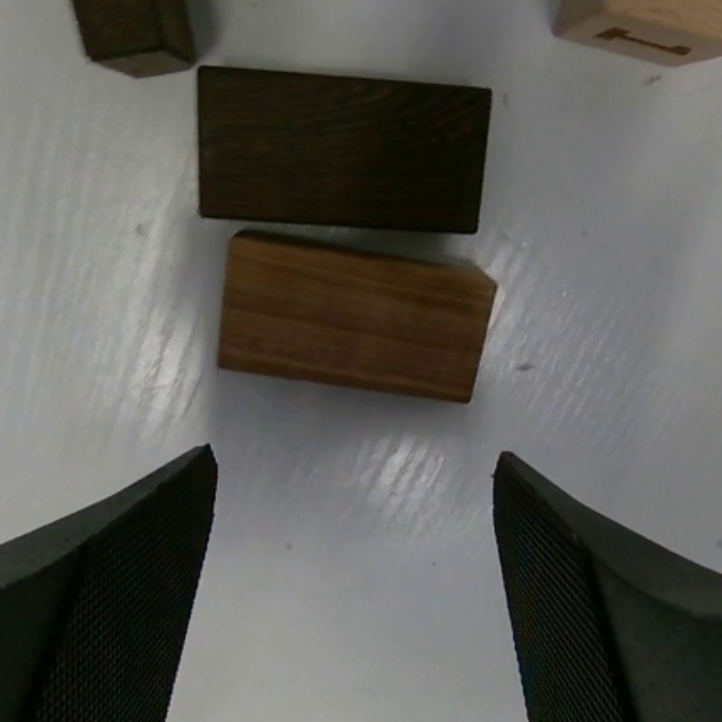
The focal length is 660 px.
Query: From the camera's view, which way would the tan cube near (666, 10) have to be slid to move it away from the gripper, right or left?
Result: Right.
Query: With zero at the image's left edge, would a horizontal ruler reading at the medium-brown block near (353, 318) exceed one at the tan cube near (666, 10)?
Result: No.
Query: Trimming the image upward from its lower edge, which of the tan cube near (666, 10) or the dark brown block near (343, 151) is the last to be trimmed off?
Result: The tan cube.
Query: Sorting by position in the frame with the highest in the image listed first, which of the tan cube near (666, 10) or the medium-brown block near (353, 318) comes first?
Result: The tan cube.
